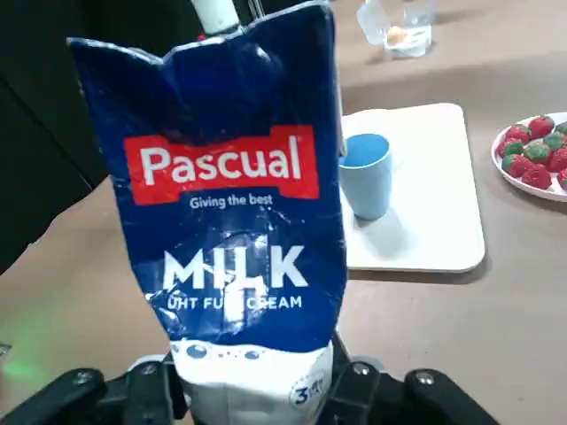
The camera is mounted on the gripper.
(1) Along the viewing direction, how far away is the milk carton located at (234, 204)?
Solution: 0.100 m
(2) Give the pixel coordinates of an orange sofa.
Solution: not in view
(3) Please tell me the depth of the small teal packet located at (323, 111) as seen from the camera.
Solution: not in view
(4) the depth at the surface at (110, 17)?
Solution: 0.896 m
